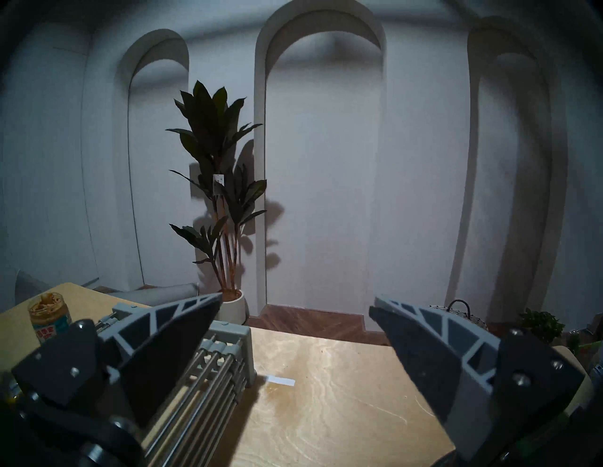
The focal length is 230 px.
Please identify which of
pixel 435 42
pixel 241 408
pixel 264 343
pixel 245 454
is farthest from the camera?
pixel 435 42

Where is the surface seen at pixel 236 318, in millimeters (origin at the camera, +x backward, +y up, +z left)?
(-1520, -576, 418)

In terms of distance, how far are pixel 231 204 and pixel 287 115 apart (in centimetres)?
73.1

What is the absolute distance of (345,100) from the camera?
1.435m

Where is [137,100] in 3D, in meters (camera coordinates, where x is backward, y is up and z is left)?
(-1.710, 1.142, 1.379)

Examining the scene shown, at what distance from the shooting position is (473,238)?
57.36 inches

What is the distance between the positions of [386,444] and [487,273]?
70.77 inches

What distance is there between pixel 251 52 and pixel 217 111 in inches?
19.99

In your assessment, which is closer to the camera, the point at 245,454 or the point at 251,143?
the point at 245,454

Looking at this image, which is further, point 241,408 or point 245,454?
point 241,408

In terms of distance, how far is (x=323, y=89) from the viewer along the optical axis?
1445mm

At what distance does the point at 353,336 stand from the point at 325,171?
1139mm

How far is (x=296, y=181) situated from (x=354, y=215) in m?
0.471

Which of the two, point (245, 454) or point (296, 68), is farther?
point (296, 68)

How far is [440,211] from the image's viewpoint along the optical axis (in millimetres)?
1304

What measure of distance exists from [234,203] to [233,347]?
126.0 centimetres

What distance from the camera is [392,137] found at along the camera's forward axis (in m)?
1.270

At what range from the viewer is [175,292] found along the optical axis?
163.4cm

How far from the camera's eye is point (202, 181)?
1454 mm

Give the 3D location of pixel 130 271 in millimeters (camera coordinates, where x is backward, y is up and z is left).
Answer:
(-1992, -359, 1580)

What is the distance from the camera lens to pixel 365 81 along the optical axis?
1.379 meters

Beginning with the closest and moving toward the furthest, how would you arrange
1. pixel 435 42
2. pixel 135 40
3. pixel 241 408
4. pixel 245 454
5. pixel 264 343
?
pixel 245 454, pixel 241 408, pixel 264 343, pixel 435 42, pixel 135 40

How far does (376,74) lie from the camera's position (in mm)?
1356
